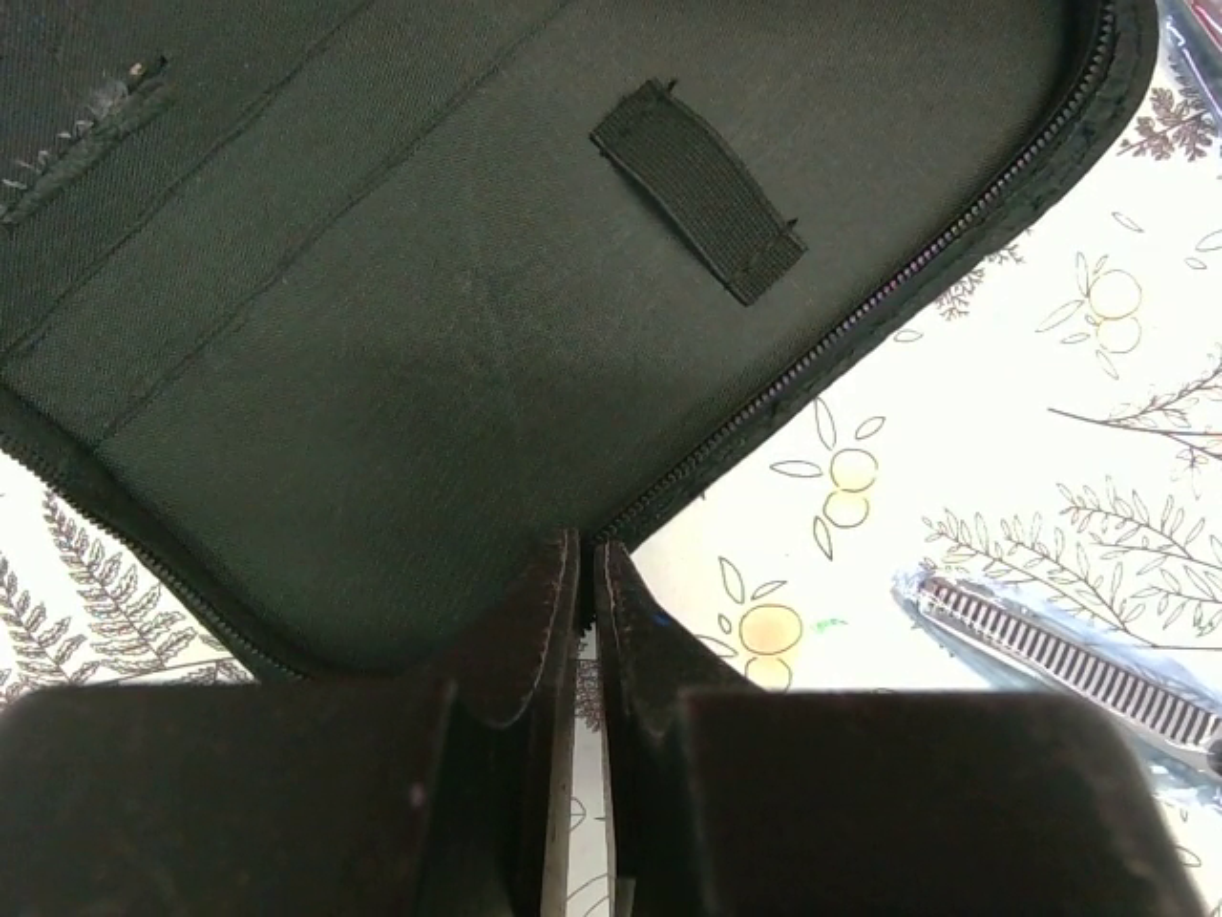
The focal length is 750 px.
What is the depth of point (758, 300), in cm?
14.6
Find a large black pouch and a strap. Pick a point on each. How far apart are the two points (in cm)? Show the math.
Large black pouch: at (388, 291), depth ≈ 14.7 cm
Strap: at (655, 138), depth ≈ 14.2 cm
Offset across the image ≈ 5.9 cm
Depth offset = 14.7 - 14.2 = 0.5 cm
Total distance = sqrt(offset across the image^2 + depth offset^2) = sqrt(5.9^2 + 0.5^2) = 5.9 cm
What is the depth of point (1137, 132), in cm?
14.2
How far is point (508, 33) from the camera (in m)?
0.139
